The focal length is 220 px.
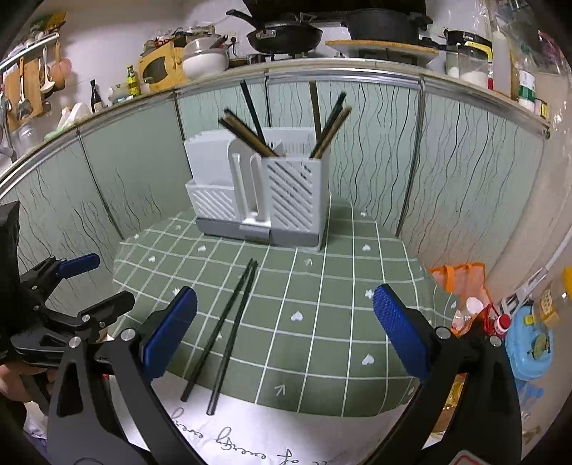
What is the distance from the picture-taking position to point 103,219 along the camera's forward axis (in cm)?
60.0

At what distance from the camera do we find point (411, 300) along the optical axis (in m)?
0.264

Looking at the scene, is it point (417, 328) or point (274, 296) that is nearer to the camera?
point (417, 328)

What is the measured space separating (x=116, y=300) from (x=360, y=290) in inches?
11.73

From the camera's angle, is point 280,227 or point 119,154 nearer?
point 280,227

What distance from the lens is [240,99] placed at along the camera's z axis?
2.075ft

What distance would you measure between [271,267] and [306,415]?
0.226m

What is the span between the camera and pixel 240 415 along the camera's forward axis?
0.174 meters

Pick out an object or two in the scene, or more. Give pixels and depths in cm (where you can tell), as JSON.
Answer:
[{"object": "blue container", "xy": [528, 343]}, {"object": "wok", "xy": [282, 36]}, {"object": "pot", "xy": [382, 21]}, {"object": "white slotted utensil holder", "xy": [260, 193], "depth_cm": 33.2}, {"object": "green checked cloth", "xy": [321, 286], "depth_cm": 30.9}]

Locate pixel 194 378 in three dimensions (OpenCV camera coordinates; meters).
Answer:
(-0.109, 0.183, 0.206)

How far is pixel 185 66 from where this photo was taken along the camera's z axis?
610 mm

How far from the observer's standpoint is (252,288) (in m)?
0.315

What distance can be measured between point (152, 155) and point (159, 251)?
568 mm

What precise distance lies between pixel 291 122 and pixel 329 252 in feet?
1.457

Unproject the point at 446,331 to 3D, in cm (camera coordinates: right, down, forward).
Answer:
(6.7, 4.2, 6.4)

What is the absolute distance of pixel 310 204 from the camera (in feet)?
1.021

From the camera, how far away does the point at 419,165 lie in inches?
19.54

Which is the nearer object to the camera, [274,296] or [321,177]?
[321,177]
